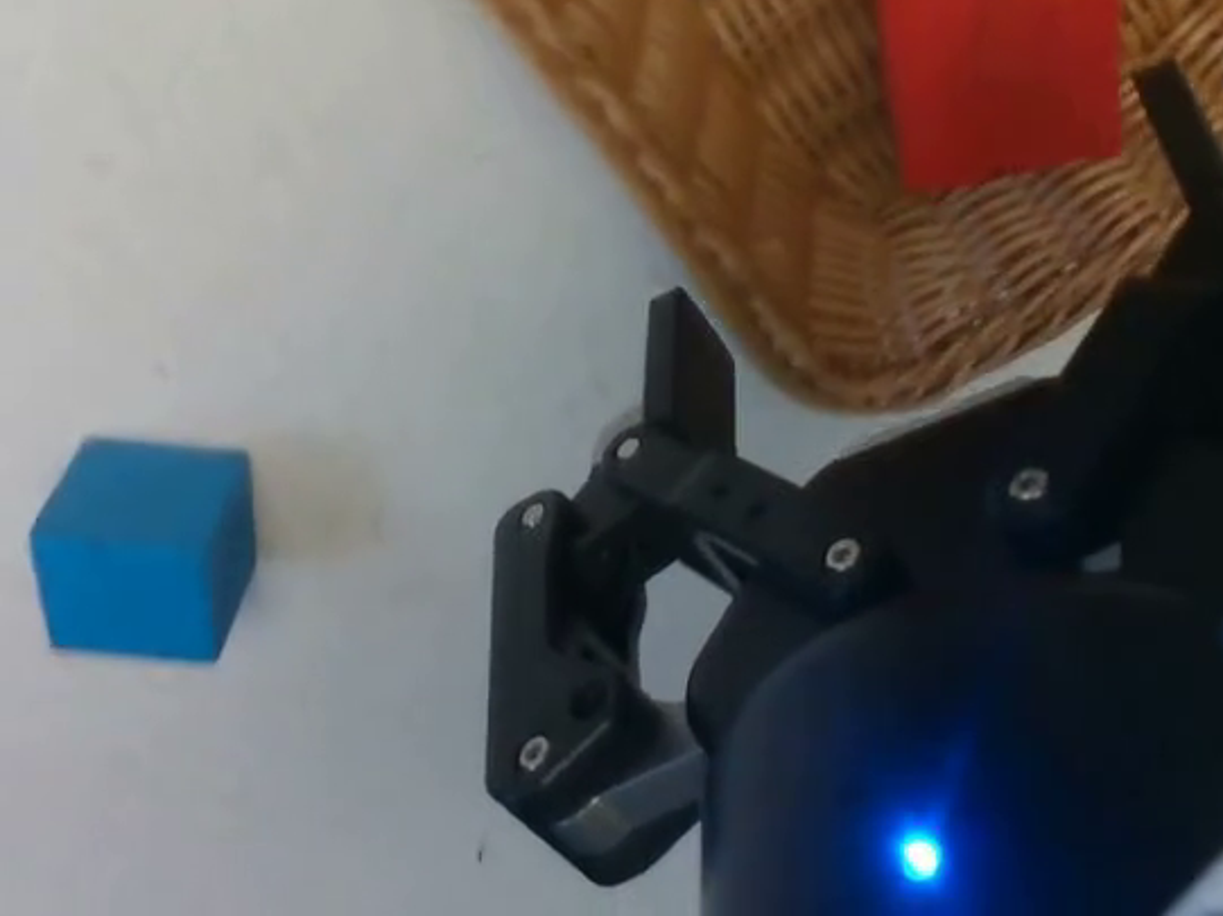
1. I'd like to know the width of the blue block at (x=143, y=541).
71 mm
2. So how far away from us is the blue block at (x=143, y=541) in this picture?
400 mm
